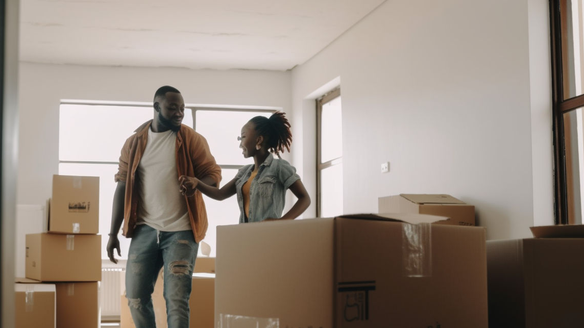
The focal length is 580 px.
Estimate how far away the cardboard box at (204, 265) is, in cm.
460.5
